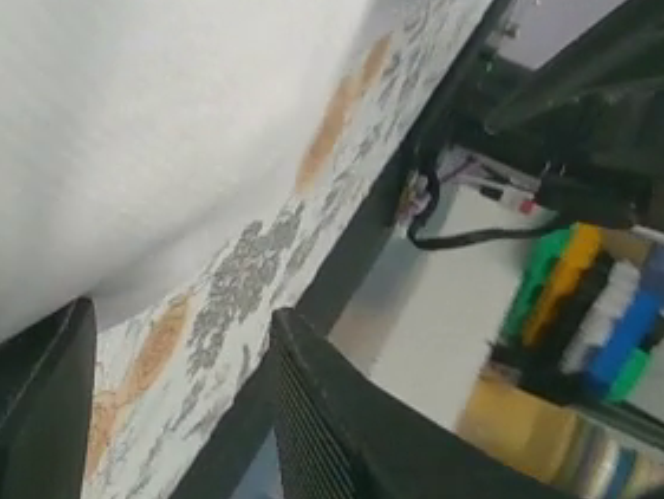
Please tell me whether point 471,154 or point 223,261 is farther from the camera.
[a] point 223,261
[b] point 471,154
Answer:
b
Point 353,169 from point 223,261, distance?
[a] 9.4 centimetres
[b] 13.4 centimetres
Answer:
b
Compute the depth of point 608,348 in camera coordinates.
[a] 687.5 centimetres
[b] 160.3 centimetres
[c] 77.4 centimetres
[d] 332.0 centimetres
Answer:
d
In terms of depth, which comes first from the camera: point 561,403 or point 374,98?
[a] point 561,403
[b] point 374,98
Answer:
b
Order point 594,254 and point 353,169 by distance to the camera: which is closest?
[a] point 353,169
[b] point 594,254
Answer:
a
distance from point 374,98 to point 471,154?
[a] 25.2 centimetres
[b] 39.5 centimetres
Answer:
a
